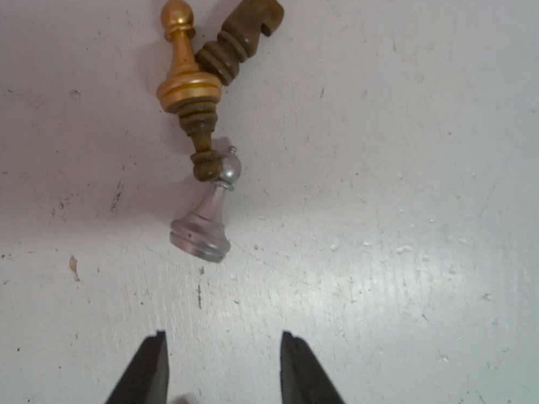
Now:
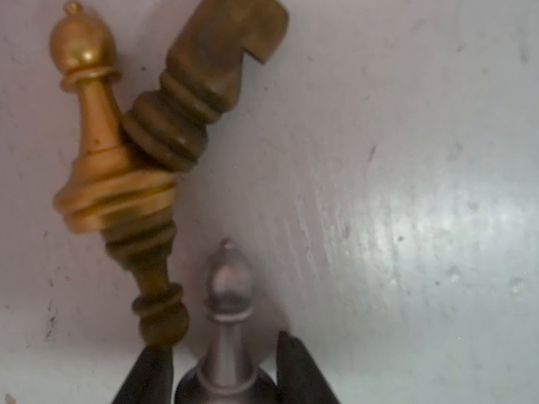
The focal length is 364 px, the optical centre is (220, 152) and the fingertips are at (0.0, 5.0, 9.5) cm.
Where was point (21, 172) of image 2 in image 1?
[120, 91]
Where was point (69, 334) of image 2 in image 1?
[128, 206]
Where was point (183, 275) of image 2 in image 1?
[216, 148]
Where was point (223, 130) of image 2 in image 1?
[245, 70]
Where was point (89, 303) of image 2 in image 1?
[146, 183]
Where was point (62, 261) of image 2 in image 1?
[133, 152]
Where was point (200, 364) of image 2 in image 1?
[196, 205]
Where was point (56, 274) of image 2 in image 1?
[128, 161]
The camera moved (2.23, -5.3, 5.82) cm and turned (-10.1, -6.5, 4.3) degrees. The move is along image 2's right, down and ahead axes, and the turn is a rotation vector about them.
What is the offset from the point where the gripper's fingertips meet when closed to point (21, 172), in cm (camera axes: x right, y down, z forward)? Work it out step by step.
Match in image 1: (120, 91)
Lens distortion: small
Without the rotation = (120, 91) rotated by (10.1, 6.5, -4.3) degrees = (153, 31)
Disparity in y = 31 - 172 = -141 px
Pixels from centre = 31 - 152 = -121 px
Depth = (focal length × move down - pixels from centre × move ahead) / disparity = (364 × (-5.3) - (-121) × 5.82) / (-141) = (-1929.2 - (-704.22)) / (-141) = -1224.98 / (-141) = 8.7 cm
Right of the camera = (x - centre x) × depth / focal length = (21 - 220) × 8.7 / 364 = -4.8 cm
Down from the camera = (y - centre y) × depth / focal length = (172 - 152) × 8.7 / 364 = 0.5 cm
From the fingertips = (right, down, depth) - fingertips = (-4.8, 0.5, 8.7) - (0.0, 5.0, 9.5) = (-4.8, -4.5, -0.8) cm
Would closing now pinch that exact spot? no
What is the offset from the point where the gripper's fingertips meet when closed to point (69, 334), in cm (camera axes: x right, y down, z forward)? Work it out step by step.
Match in image 1: (128, 206)
Lens distortion: small
Without the rotation = (128, 206) rotated by (10.1, 6.5, -4.3) degrees = (174, 146)
Disparity in y = 146 - 334 = -188 px
Pixels from centre = 146 - 152 = -6 px
Depth = (focal length × move down - pixels from centre × move ahead) / disparity = (364 × (-5.3) - (-6) × 5.82) / (-188) = (-1929.2 - (-34.92)) / (-188) = -1894.28 / (-188) = 10.1 cm
Right of the camera ≈ -4.2 cm
Down from the camera ≈ 4.7 cm
From the fingertips = (right, down, depth) - fingertips = (-4.2, 4.7, 10.1) - (0.0, 5.0, 9.5) = (-4.2, -0.3, 0.6) cm
Would closing now pinch that exact spot? maybe
